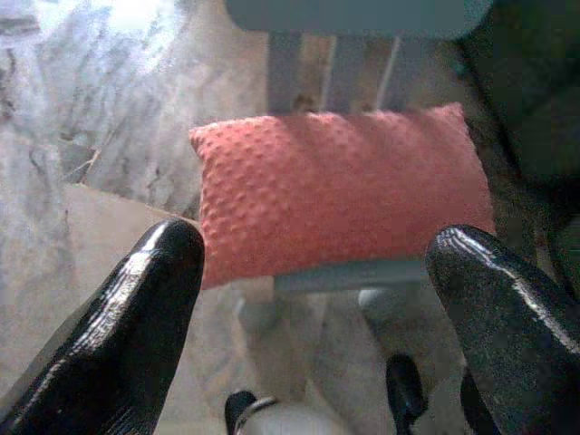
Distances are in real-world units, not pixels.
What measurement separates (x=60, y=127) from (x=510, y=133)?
1.170 metres

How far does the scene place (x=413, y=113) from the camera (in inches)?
22.60

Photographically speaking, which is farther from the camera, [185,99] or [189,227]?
[185,99]

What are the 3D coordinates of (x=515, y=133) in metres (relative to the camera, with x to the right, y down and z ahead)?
(0.583, -0.220, 0.972)

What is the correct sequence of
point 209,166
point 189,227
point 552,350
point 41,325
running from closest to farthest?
point 552,350 → point 189,227 → point 209,166 → point 41,325

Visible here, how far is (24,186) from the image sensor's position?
862 mm

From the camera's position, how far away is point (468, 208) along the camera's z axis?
1.658ft

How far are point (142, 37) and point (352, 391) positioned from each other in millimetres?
1098

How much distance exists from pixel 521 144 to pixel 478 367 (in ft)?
3.453

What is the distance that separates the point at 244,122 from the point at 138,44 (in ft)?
2.427

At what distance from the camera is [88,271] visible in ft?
2.593

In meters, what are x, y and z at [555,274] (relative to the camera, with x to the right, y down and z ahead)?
(0.644, 0.139, 0.909)

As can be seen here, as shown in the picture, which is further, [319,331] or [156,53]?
[156,53]

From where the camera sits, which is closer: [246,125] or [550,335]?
[550,335]

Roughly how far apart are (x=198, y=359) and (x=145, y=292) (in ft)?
2.413

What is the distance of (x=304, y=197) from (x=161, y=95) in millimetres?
714

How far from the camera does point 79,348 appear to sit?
0.191 feet

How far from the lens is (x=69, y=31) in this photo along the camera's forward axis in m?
1.076

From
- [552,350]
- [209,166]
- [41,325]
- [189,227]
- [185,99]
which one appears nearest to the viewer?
[552,350]

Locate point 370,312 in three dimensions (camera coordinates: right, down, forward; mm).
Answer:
(162, 199, 782)

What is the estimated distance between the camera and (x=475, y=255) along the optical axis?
0.083m

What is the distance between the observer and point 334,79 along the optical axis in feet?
1.801

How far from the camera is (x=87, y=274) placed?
2.586 feet
